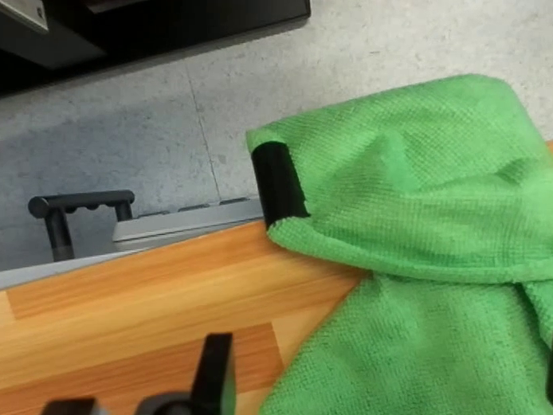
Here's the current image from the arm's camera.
Estimate the short black strip @ column 280, row 192's real width, not how big it looks in the image. Give it in mm.
Answer:
Probably around 20 mm.
